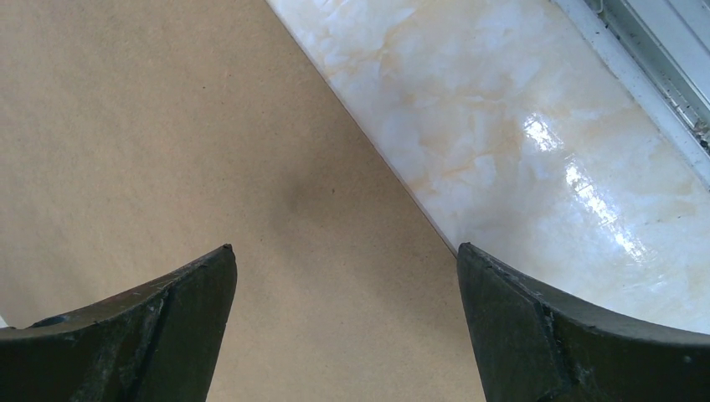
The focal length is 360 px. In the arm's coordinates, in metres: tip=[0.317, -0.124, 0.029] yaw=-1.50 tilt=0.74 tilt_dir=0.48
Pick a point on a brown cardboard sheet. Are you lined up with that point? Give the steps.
Brown cardboard sheet: pixel (186, 146)
Going straight down, the gripper lands at: (358, 242)
Offset right in the image ≈ -0.091 m
Offset up in the image ≈ 0.041 m
Image right, in the arm's axes = (cos(yaw), sin(yaw)) = (cos(-1.50), sin(-1.50)) = (0.071, -0.997)
Image up, in the arm's axes = (-sin(yaw), cos(yaw)) = (0.997, 0.071)
Move = offset right × image right + offset up × image up = -0.091 × (0.071, -0.997) + 0.041 × (0.997, 0.071) = (0.034, 0.094) m
Target = tip + move = (0.317, -0.124) + (0.034, 0.094) = (0.351, -0.030) m
Length of the move = √(0.034² + 0.094²) = 0.100 m
Lined up (within 0.02 m)? 0.100 ≥ 0.02, so no
